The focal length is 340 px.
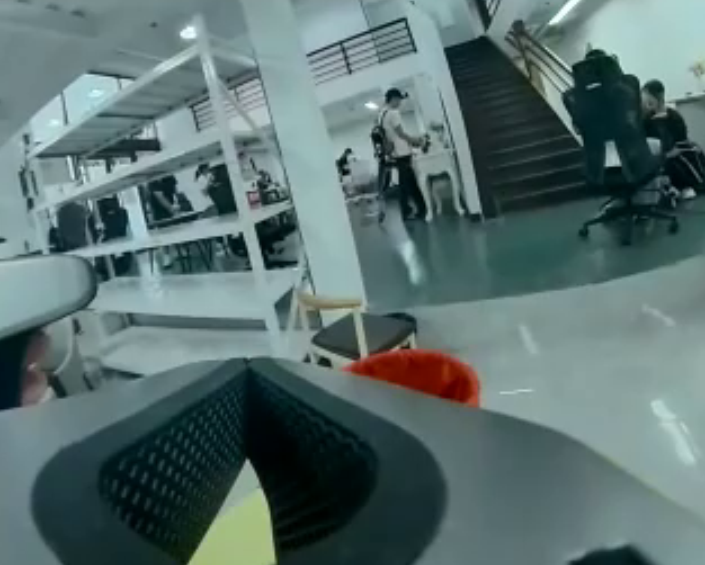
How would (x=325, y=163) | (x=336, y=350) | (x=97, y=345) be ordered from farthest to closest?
(x=97, y=345) > (x=325, y=163) > (x=336, y=350)

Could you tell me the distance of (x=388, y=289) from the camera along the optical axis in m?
2.278

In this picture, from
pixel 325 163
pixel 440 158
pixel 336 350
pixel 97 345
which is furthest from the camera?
pixel 440 158

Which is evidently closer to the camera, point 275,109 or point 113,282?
point 275,109

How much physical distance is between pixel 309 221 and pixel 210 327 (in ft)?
4.151

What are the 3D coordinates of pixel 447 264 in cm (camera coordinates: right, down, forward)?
(66.2, -11.2, 246.4)

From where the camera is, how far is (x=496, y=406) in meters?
1.537

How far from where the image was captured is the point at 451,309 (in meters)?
1.888

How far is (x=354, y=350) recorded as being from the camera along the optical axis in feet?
4.786

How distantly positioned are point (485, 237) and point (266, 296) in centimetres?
195.1

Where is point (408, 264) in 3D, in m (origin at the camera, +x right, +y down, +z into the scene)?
(0.420, -0.127, 2.627)

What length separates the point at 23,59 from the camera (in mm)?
1527

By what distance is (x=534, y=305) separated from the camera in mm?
1784

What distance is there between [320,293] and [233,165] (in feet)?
2.950

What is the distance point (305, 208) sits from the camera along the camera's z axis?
1.783 metres

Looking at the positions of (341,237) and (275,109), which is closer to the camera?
(275,109)

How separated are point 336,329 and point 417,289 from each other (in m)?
0.736

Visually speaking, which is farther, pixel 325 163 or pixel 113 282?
pixel 113 282

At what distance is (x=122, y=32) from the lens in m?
1.595

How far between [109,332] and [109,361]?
0.605 meters

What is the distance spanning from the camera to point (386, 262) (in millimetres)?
2808

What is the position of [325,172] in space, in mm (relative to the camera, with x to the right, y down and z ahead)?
(-130, -582, 1755)

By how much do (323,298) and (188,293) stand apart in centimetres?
100.9
